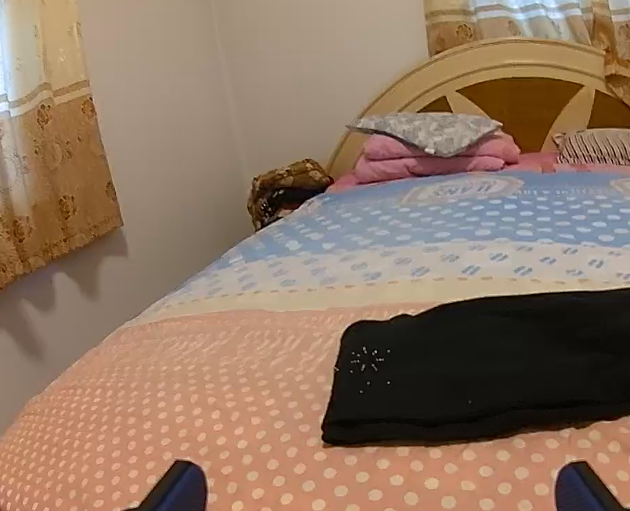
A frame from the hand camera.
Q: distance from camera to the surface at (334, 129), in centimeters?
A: about 190.8 centimeters
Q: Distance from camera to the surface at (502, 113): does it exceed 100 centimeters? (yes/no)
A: yes
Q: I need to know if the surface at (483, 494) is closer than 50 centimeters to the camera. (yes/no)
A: yes
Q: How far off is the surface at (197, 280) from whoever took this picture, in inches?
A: about 31.0 inches
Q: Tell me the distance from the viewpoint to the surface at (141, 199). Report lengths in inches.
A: about 61.6 inches
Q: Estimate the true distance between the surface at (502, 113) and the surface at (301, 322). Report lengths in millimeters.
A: about 1489 millimeters
